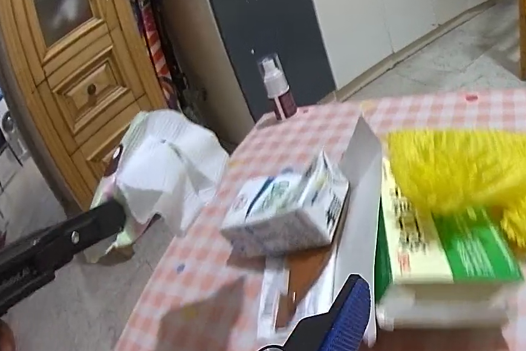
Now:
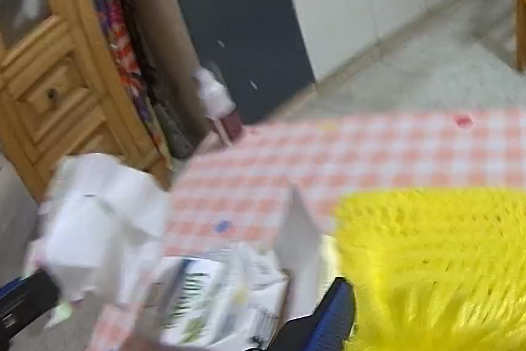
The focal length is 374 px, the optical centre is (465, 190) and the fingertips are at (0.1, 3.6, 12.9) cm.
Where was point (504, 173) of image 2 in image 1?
[502, 127]
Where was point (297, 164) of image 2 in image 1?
[344, 129]
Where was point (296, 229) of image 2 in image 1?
[360, 144]
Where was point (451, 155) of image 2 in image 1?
[463, 119]
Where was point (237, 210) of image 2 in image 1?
[296, 161]
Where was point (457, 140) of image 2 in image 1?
[467, 110]
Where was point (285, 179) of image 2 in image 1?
[335, 139]
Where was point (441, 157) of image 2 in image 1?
[455, 120]
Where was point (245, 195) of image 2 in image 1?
[303, 151]
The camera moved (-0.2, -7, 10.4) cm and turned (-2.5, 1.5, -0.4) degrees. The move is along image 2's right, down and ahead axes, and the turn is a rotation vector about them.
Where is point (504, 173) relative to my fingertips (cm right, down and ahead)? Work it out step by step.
Match in image 1: (502, 127)
Lens distortion: small
Without the rotation = (502, 127) rotated by (2.5, -1.5, 0.4) degrees = (493, 110)
Parallax in y = 110 − 173 = -63 px
Pixels from centre = 110 − 190 = -80 px
Depth = (focal length × move down − pixels from centre × move ahead) / parallax = (374 × (-7) − (-80) × 10.4) / (-63) = (-2618 − (-832)) / (-63) = -1786 / (-63) = 28.3 cm
Right of the camera = (x − centre x) × depth / focal length = (504 − 465) × 28.3 / 374 = 3.0 cm
Down from the camera = (y − centre y) × depth / focal length = (173 − 190) × 28.3 / 374 = -1.3 cm
Offset = (right, down, depth) − fingertips = (3.0, -1.3, 28.3) − (0.1, 3.6, 12.9) = (2.9, -4.9, 15.4) cm
Would the fingertips close on that exact spot? no
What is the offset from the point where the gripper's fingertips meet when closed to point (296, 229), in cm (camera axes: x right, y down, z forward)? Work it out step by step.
Match in image 1: (360, 144)
Lens distortion: significant, but it mostly cancels in the depth
Without the rotation = (360, 144) rotated by (2.5, -1.5, 0.4) degrees = (349, 126)
Parallax in y = 126 − 229 = -103 px
Pixels from centre = 126 − 190 = -64 px
Depth = (focal length × move down − pixels from centre × move ahead) / parallax = (374 × (-7) − (-64) × 10.4) / (-103) = (-2618 − (-665.6)) / (-103) = -1952.4 / (-103) = 19.0 cm
Right of the camera ≈ -9.3 cm
Down from the camera ≈ 2.1 cm
Offset = (right, down, depth) − fingertips = (-9.3, 2.1, 19.0) − (0.1, 3.6, 12.9) = (-9.4, -1.5, 6.1) cm
Would the fingertips close on that exact spot? no
